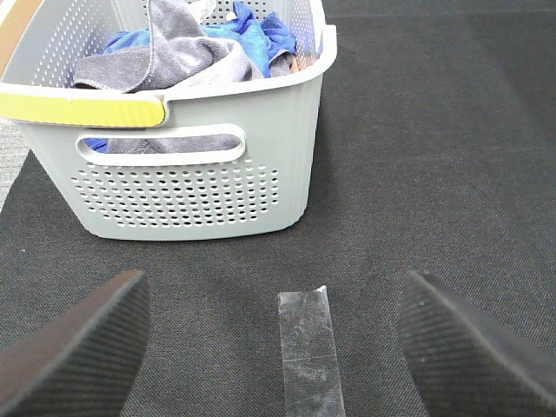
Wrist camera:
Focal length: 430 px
how much further forward from the fingertips to the grey perforated basket at (192, 192)
No need to be exact.
Answer: 24 cm
how much further forward from the fingertips to the towel at (178, 52)
No need to be exact.
Answer: 36 cm
Move the jaws to point at the towel at (178, 52): how far each way? No need to be exact.
Answer: Left by 9 cm / up by 5 cm
How far should you strafe to line up with the grey perforated basket at (192, 192)? No need to be exact.
Answer: Left by 7 cm
